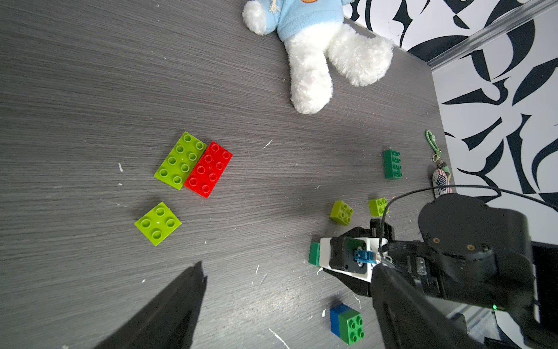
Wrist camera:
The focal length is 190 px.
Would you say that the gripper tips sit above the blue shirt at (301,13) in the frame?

No.

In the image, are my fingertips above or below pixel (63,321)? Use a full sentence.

In the image, the fingertips are above pixel (63,321).

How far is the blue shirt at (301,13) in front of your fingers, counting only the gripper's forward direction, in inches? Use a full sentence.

Only counting the approach direction, the blue shirt at (301,13) is forward of the fingertip plane by 12.5 inches.

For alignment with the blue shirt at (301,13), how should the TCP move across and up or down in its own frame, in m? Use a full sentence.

The in-plane displacement from the gripper axis to the blue shirt at (301,13) amounts to 0.027 meters right and 0.153 meters up.

